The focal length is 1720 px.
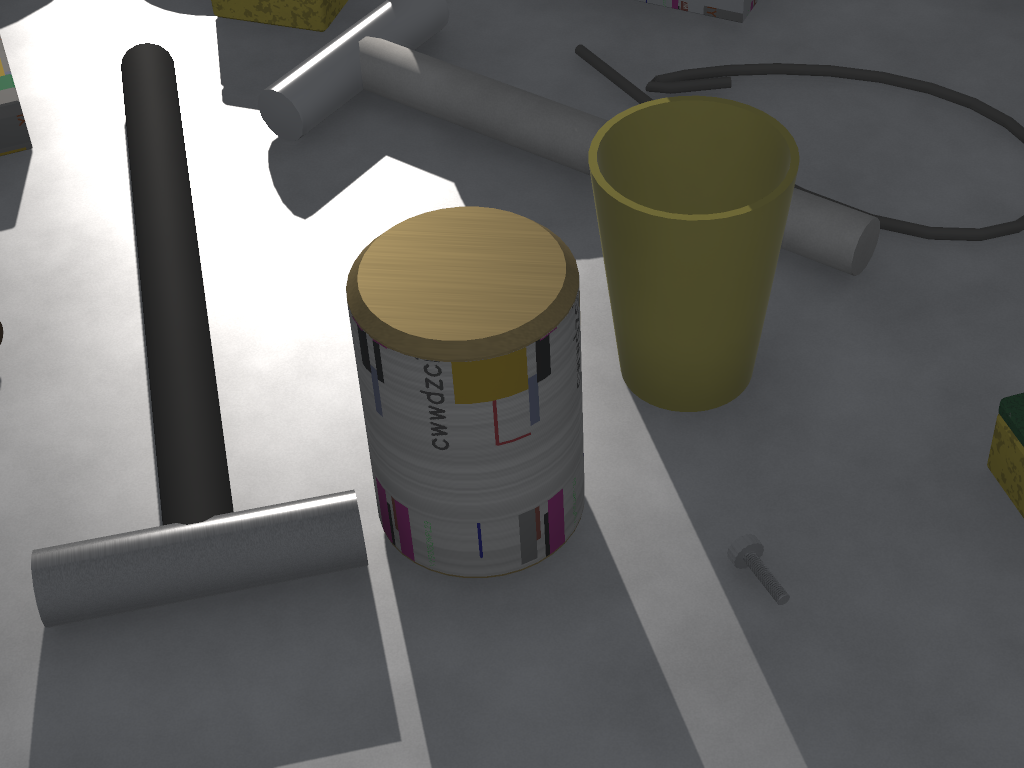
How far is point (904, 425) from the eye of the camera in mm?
637

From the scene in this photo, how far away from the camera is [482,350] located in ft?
1.699

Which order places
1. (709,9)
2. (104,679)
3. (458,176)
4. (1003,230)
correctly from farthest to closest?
(709,9), (458,176), (1003,230), (104,679)

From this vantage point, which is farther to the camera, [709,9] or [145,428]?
[709,9]

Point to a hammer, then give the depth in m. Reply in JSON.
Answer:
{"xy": [184, 418], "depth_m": 0.621}

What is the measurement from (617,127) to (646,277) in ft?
0.189

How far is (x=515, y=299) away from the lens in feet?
1.739

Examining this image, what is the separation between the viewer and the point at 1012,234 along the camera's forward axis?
71.4cm

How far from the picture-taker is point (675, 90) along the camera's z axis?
31.38 inches

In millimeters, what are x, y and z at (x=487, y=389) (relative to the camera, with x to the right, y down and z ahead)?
(-8, 2, 527)

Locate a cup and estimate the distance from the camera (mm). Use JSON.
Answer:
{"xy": [691, 263], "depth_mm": 586}

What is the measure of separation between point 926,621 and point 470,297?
18.8 centimetres

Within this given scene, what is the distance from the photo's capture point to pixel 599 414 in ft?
2.127

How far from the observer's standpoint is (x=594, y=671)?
0.562m

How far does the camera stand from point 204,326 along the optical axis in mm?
667

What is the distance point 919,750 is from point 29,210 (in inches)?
17.67

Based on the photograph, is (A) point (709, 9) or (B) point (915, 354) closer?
(B) point (915, 354)

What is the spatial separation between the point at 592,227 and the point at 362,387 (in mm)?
204

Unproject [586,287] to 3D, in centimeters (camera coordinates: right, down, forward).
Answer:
(3.0, -3.9, 70.2)
